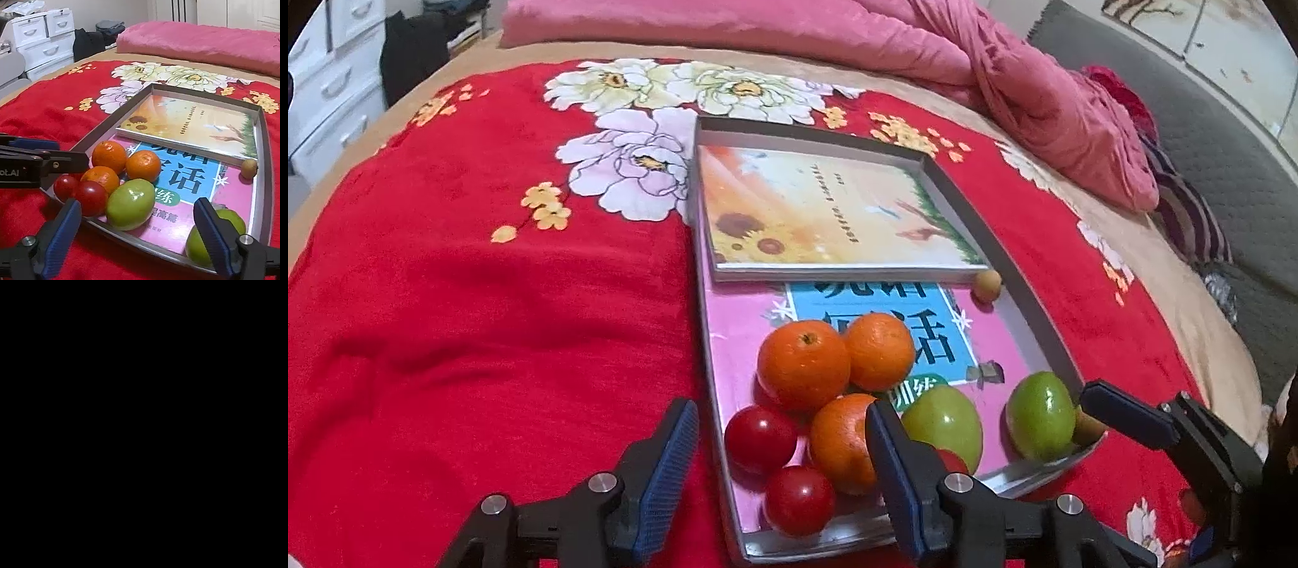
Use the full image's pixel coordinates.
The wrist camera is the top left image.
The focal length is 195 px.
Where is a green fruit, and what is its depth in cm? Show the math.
Location: (129, 204)
Opposite edges: (123, 231), (137, 178)
Span in the image = sqrt((137 - 123)^2 + (231 - 178)^2) = 55 px
Actual span ≈ 4.9 cm
Distance = focal length * actual span / span in the image = 195 * 4.9 / 55 = 17.4 cm
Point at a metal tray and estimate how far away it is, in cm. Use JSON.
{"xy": [264, 181], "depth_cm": 18.9}
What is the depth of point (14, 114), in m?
0.365
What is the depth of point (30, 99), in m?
0.419
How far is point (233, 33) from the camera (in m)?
0.650
